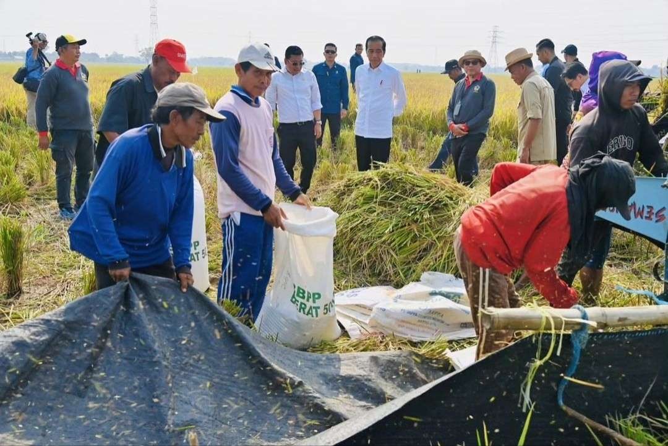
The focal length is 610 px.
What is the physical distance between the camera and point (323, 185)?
6609 millimetres

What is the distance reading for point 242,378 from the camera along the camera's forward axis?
225 centimetres

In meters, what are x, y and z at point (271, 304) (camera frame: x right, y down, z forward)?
(-0.33, 0.43, 3.20)

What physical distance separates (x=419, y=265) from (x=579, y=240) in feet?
5.56

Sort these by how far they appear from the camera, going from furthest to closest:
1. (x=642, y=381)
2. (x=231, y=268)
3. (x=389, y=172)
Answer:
1. (x=389, y=172)
2. (x=231, y=268)
3. (x=642, y=381)

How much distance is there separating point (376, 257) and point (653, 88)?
2534 mm

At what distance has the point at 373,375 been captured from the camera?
2553 mm

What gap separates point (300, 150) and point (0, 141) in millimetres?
4791

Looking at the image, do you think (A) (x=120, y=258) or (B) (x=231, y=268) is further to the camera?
(B) (x=231, y=268)

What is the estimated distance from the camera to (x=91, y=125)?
216 inches

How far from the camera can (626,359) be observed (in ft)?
5.65

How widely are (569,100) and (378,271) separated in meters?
3.55

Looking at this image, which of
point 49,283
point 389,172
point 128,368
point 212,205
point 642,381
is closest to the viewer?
point 642,381

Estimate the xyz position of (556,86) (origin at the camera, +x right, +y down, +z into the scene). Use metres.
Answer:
(2.42, -1.49, 6.64)

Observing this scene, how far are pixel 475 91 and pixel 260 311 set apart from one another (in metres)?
3.44

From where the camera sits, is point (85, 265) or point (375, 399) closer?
point (375, 399)

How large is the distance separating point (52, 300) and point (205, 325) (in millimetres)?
1767

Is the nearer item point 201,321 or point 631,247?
point 201,321

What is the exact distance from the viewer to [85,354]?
2088 mm

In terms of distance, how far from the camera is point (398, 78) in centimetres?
610

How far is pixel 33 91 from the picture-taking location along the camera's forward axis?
827 cm

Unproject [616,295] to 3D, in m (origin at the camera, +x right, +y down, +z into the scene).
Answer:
(1.69, 0.44, 3.65)

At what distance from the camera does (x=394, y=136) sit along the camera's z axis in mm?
10602
